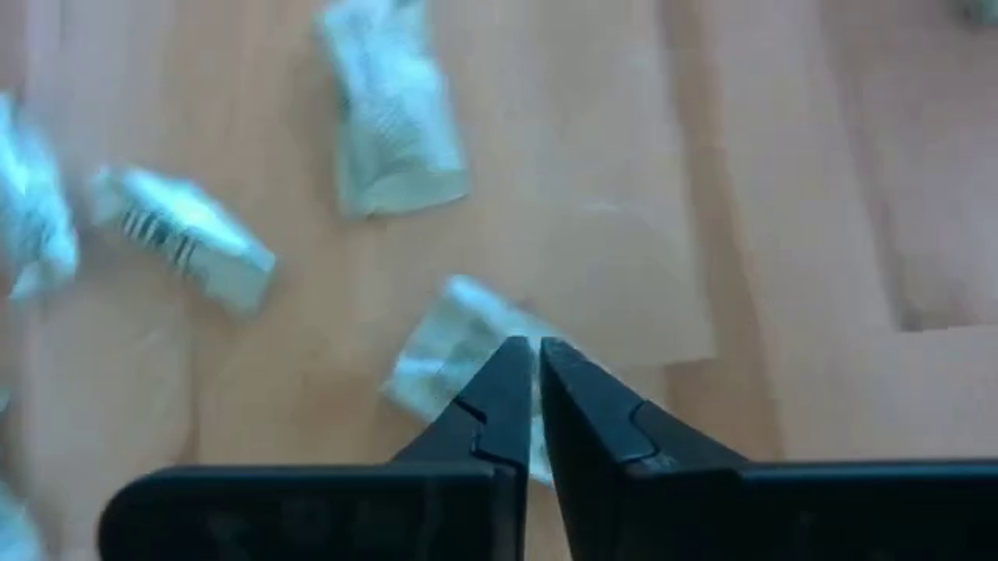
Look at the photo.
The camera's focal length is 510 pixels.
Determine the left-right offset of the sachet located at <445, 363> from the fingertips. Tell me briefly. Just about 0.9 in to the left.
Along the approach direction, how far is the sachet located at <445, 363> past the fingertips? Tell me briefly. 0.4 in more.
